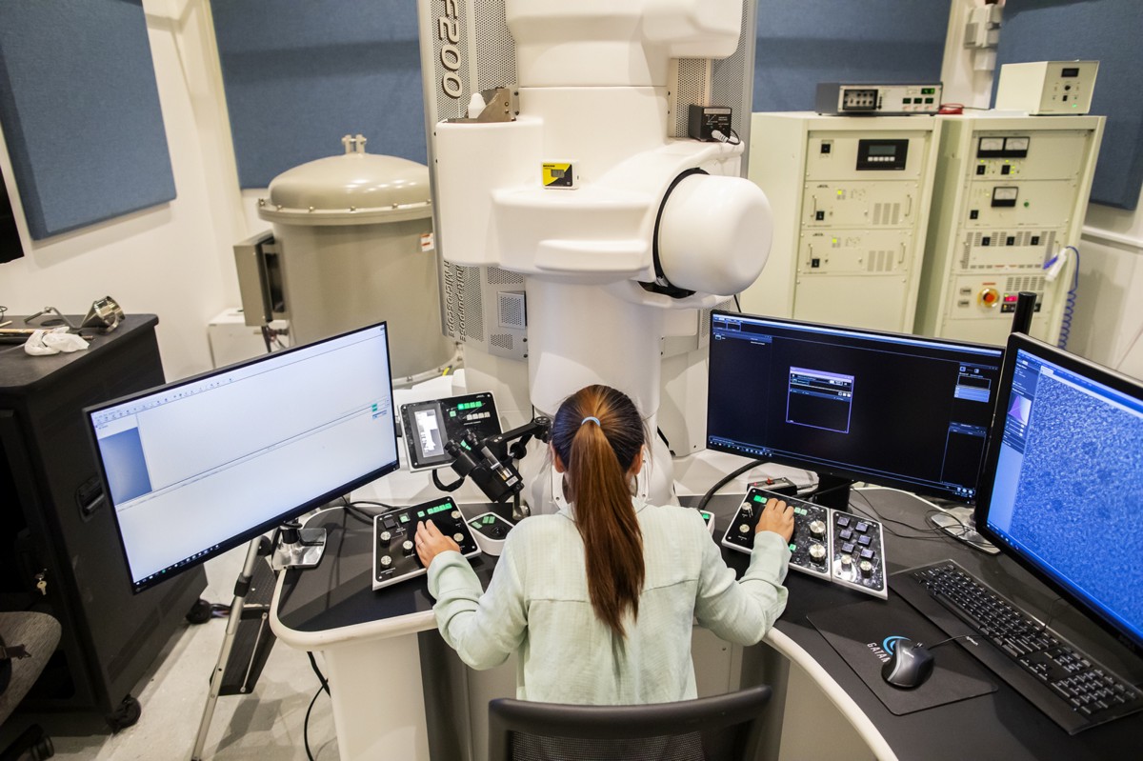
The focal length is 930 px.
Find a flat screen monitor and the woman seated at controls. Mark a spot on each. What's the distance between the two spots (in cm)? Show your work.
Flat screen monitor: at (242, 450), depth ≈ 199.6 cm
Woman seated at controls: at (605, 578), depth ≈ 167.7 cm
Difference across the image ≈ 79.4 cm
Depth difference = 199.6 - 167.7 = 31.9 cm
Total distance = sqrt(difference across the image^2 + depth difference^2) = sqrt(79.4^2 + 31.9^2) = 85.6 cm
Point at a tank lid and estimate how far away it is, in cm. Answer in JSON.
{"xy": [350, 190], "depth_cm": 327.2}
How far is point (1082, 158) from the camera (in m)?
3.60
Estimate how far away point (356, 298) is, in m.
3.43
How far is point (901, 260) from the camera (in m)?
3.76
